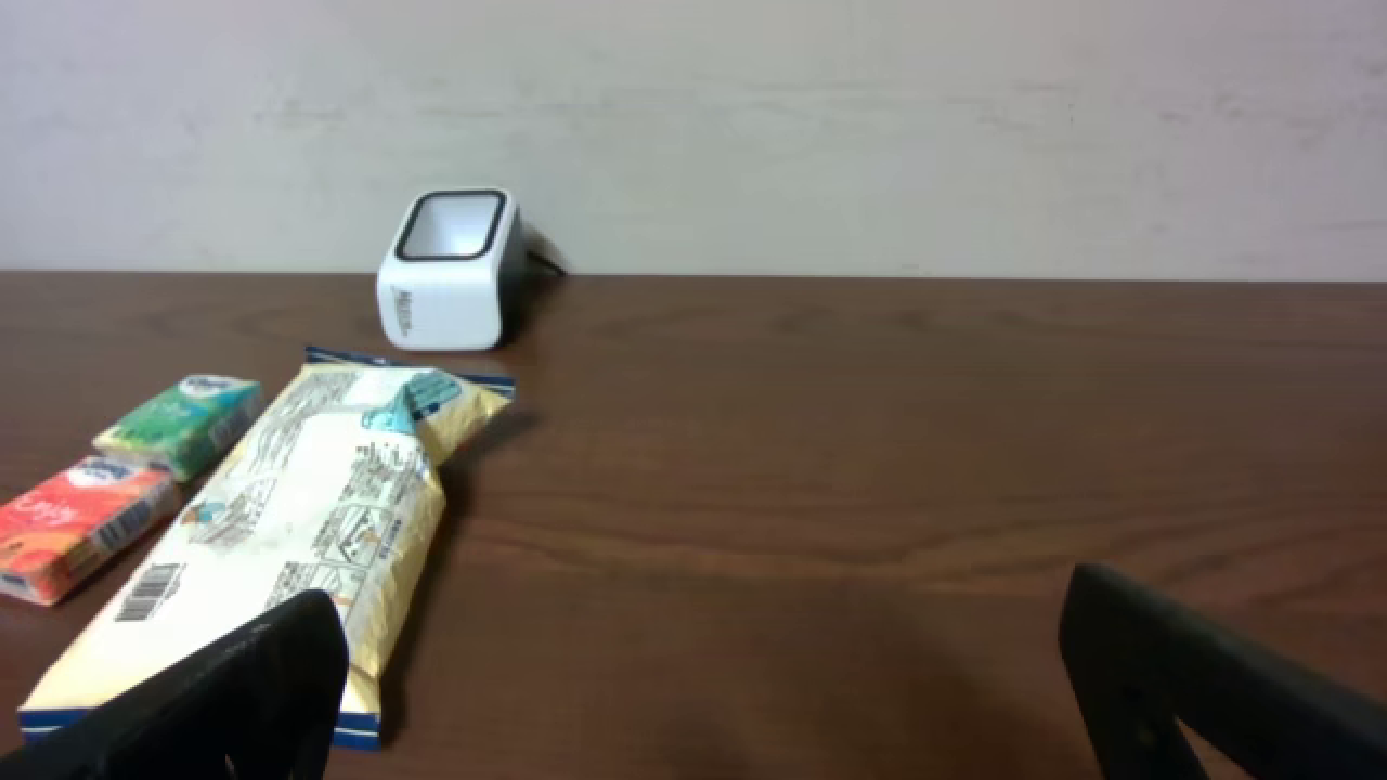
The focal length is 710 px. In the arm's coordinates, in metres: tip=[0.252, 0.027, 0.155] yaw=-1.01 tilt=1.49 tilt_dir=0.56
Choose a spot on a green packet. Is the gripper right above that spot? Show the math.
Green packet: at (185, 425)
Spot straight below the gripper: below the image
Gap right in the image: about -0.285 m
Gap up in the image: about 0.261 m
Image right, in the arm's axes = (cos(yaw), sin(yaw)) = (cos(-1.01), sin(-1.01)) = (0.532, -0.847)
Image up, in the arm's axes = (-sin(yaw), cos(yaw)) = (0.847, 0.532)
Move = gap right * image right + gap up * image up = -0.285 * (0.532, -0.847) + 0.261 * (0.847, 0.532) = (0.069, 0.380) m
Goal = tip + move = (0.252, 0.027) + (0.069, 0.380) = (0.321, 0.407) m
Distance to move = sqrt(0.069^2 + 0.380^2) = 0.386 m
Lined up (within 0.02 m)? 0.386 >= 0.02, so no
